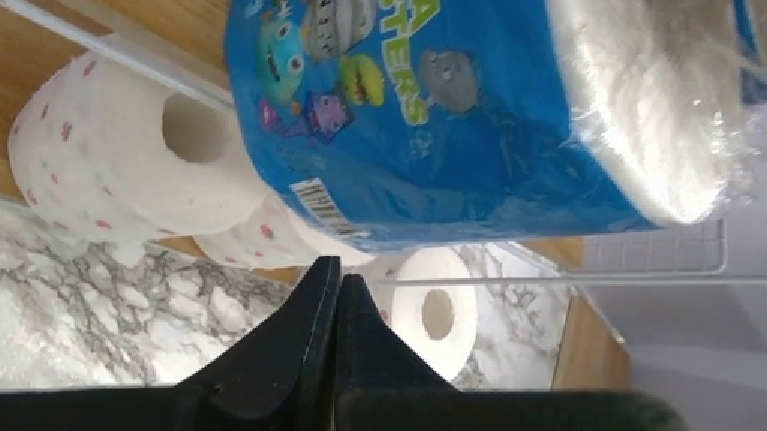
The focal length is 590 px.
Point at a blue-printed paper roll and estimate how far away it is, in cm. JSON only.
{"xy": [478, 57], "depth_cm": 11.1}
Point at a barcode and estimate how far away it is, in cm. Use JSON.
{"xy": [312, 193], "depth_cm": 16.5}
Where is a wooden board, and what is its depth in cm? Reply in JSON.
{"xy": [592, 361], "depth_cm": 89.1}
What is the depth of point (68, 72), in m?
0.289
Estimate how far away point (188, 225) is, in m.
0.291
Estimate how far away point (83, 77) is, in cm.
27.4
